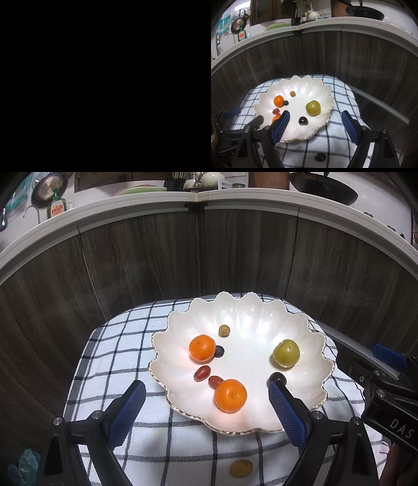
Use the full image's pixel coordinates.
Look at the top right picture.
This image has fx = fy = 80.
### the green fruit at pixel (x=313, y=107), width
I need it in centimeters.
4.7 cm wide.

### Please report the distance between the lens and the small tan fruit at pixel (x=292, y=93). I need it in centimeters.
About 32.9 cm from the camera.

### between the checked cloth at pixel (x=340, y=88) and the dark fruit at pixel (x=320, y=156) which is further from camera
the checked cloth

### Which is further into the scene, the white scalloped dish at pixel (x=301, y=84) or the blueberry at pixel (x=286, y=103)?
The white scalloped dish, it's more distant.

